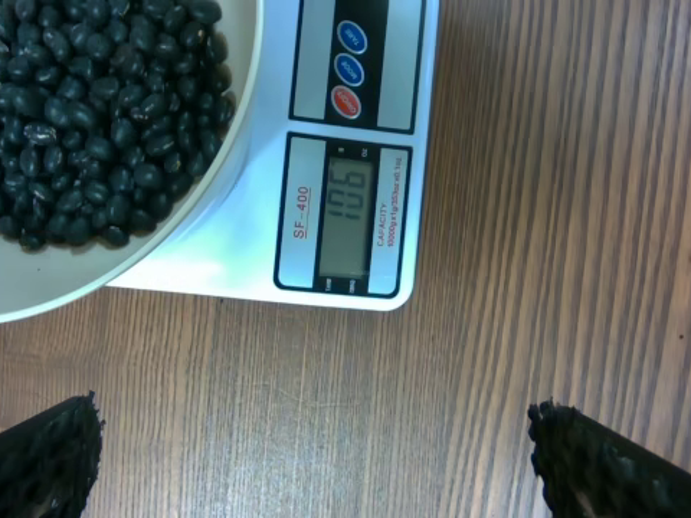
the surface at [20, 163] camera range	6in
sensor-to-surface at [477, 438] distance	9in
the surface at [212, 407] distance from lens	9in
lens-to-surface at [392, 291] distance	8in
the surface at [277, 146] depth	8in
